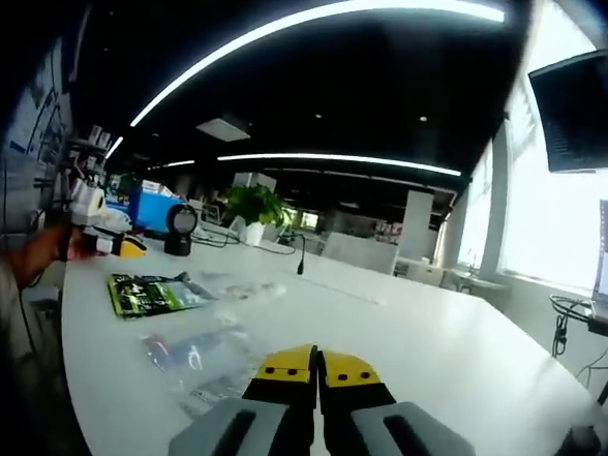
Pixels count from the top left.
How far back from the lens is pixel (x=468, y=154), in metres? 2.773m
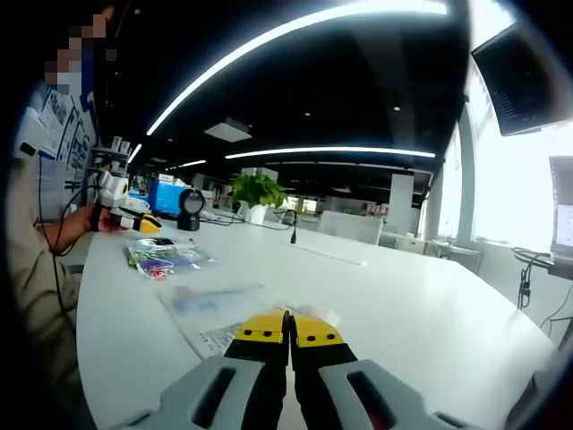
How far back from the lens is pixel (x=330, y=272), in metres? 0.381m
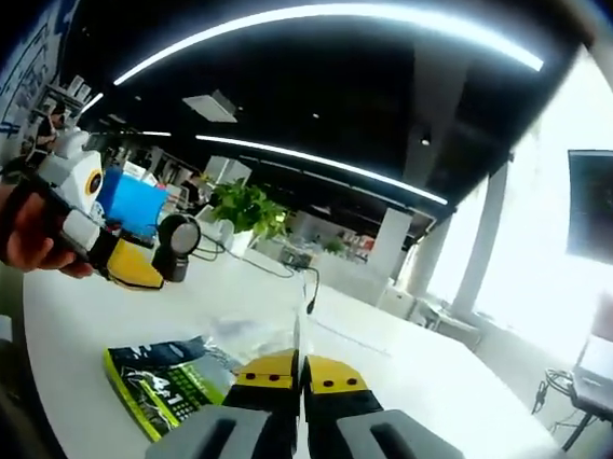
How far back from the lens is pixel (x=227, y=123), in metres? 4.211m
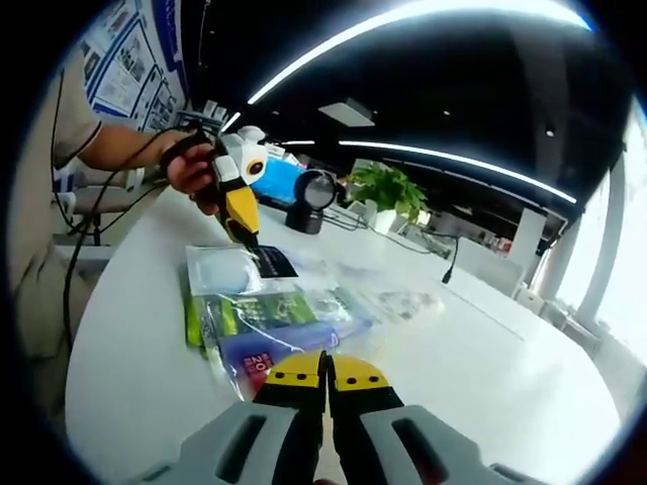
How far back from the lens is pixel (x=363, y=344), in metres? 0.162m
